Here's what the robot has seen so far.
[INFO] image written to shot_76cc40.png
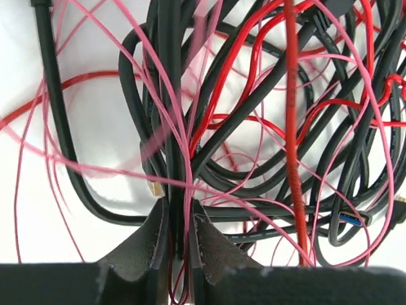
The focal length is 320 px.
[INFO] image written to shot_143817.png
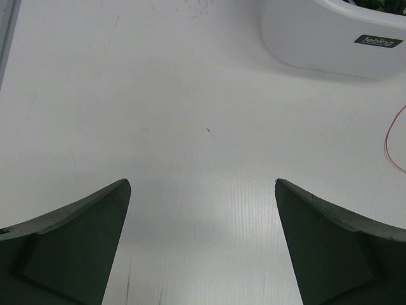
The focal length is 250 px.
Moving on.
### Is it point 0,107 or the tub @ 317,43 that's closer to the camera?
the tub @ 317,43

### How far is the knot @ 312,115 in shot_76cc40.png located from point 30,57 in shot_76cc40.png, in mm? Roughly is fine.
163 millimetres

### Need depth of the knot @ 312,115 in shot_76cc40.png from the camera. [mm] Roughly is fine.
206 millimetres

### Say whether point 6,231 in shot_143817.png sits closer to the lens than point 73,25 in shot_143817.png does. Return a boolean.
true

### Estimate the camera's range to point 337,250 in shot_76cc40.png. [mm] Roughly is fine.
272 millimetres

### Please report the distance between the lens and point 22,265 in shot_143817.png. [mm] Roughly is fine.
63 millimetres

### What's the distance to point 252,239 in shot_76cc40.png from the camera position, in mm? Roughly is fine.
207 millimetres

